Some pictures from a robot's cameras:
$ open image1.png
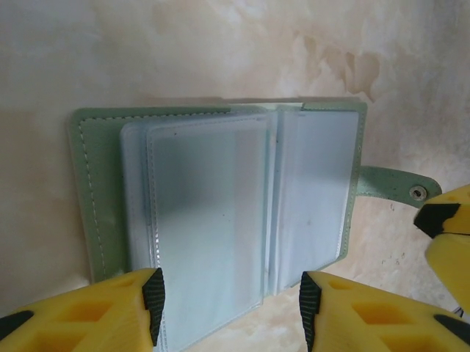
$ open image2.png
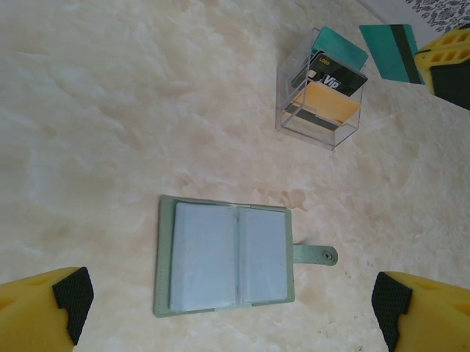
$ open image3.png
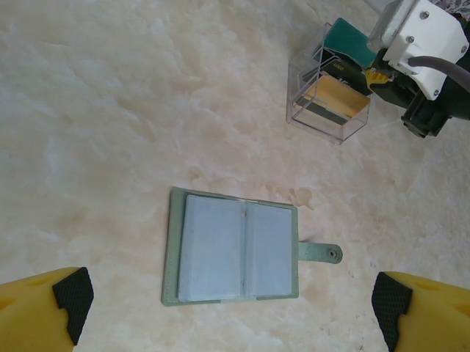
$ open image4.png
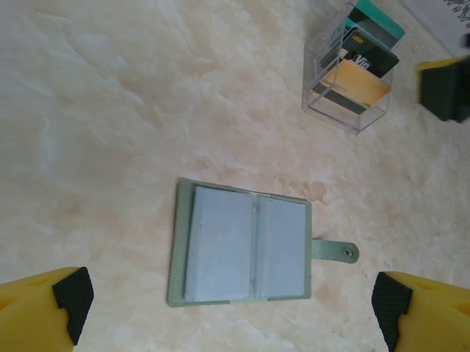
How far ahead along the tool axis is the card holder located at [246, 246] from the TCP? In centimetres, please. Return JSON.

{"value_cm": 14.7}

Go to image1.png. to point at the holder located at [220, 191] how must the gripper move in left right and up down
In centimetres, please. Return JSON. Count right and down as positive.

{"right_cm": -0.5, "down_cm": -1.7}

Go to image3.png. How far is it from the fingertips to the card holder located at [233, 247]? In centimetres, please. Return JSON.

{"value_cm": 20.2}

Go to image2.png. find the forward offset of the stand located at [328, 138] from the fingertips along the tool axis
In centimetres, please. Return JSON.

{"value_cm": 32.5}

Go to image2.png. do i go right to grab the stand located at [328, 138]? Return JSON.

{"value": true}

